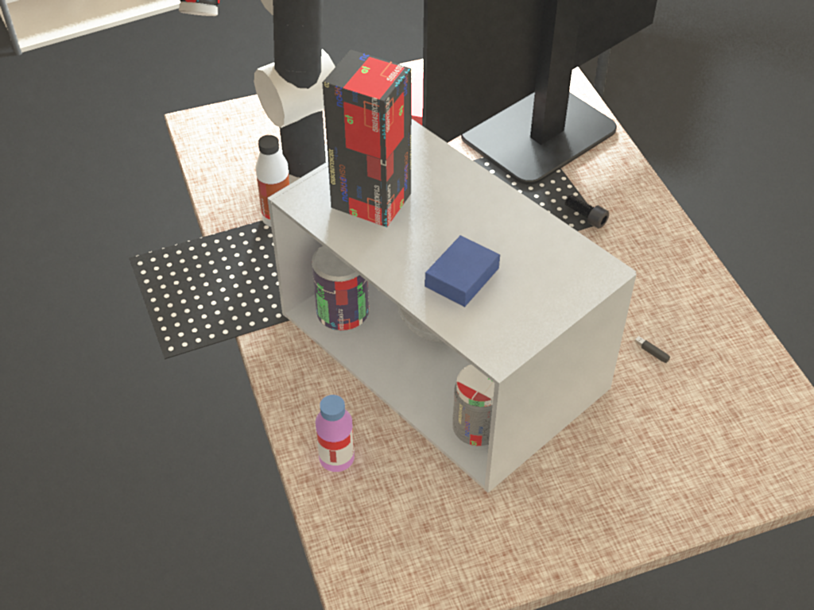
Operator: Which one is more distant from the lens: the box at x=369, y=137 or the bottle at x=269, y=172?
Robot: the bottle
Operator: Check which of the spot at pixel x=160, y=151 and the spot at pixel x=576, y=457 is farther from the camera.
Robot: the spot at pixel x=160, y=151
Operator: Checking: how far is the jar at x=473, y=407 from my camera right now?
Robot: 1.4 m
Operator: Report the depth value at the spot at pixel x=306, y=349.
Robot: 1.5 m
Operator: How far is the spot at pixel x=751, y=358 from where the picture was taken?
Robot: 1.5 m
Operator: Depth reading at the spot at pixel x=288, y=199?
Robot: 1.4 m
